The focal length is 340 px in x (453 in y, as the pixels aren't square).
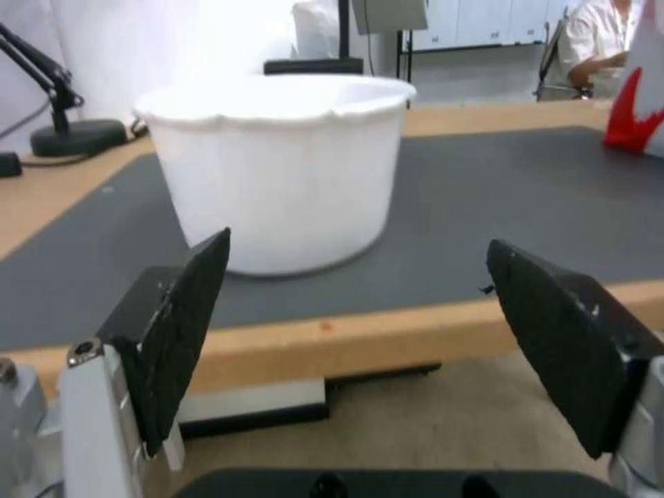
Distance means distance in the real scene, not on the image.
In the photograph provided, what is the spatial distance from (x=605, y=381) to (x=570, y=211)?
0.32 meters

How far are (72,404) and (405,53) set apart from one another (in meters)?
2.75

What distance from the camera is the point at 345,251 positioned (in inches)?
10.76

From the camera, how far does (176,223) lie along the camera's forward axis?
340mm

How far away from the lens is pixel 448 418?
1130 millimetres

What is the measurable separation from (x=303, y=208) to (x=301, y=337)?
0.220 feet

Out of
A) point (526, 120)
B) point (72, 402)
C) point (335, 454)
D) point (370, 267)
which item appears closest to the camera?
point (72, 402)

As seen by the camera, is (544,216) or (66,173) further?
(66,173)

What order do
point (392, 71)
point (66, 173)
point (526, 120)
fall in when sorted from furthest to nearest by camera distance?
point (392, 71) > point (526, 120) > point (66, 173)

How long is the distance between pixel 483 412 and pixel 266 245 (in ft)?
3.74

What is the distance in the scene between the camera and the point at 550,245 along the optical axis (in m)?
0.29

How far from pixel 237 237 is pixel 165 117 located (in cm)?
7.6

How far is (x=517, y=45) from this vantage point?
2.92m

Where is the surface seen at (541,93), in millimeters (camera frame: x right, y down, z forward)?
(1352, -757, 2147)

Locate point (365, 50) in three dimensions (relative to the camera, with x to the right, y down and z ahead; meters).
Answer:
(0.282, -1.223, 2.734)

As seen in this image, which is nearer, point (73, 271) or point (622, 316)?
point (622, 316)

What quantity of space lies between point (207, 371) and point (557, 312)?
0.19m

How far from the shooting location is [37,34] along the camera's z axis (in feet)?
2.15

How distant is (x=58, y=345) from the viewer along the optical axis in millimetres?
213

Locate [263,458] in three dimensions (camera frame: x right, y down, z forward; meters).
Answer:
(-0.207, 0.483, 1.039)

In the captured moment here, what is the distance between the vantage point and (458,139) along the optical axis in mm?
564

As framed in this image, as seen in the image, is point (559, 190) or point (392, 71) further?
point (392, 71)

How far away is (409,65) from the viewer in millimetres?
2441
